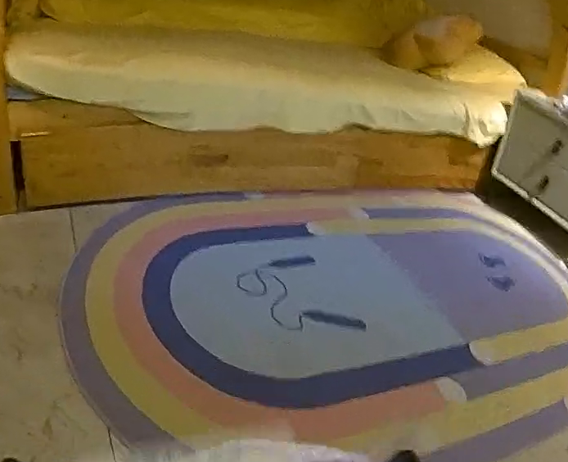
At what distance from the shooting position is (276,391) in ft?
2.57

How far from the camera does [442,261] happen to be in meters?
1.27

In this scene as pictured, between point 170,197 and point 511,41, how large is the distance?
1.64 metres

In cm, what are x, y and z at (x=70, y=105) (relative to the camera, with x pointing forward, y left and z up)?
(107.0, 47.4, 30.8)

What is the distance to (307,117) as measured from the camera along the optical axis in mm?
1331

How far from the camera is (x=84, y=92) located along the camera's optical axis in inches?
41.13

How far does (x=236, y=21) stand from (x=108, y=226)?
1.33 m

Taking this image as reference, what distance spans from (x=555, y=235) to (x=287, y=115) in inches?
39.36

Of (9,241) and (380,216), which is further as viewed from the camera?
(380,216)

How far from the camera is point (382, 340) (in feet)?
3.10

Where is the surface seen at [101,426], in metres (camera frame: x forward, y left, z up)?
(0.653, 0.261, -0.277)

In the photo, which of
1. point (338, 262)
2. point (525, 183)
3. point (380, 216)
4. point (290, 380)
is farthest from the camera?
point (525, 183)

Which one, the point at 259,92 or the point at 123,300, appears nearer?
the point at 123,300

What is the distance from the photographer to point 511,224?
159.6 centimetres

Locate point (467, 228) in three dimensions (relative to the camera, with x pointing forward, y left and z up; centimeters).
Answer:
(148.6, -56.4, 2.8)

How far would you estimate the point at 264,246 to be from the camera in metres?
1.16

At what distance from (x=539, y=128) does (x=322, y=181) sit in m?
0.76

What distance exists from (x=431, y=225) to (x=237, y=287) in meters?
0.70

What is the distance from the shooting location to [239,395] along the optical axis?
76.1 centimetres

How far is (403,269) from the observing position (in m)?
1.19

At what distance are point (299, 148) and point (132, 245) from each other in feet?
1.78

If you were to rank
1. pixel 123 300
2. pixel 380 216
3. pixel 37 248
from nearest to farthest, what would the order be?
pixel 123 300 → pixel 37 248 → pixel 380 216

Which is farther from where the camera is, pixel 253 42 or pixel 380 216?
pixel 253 42
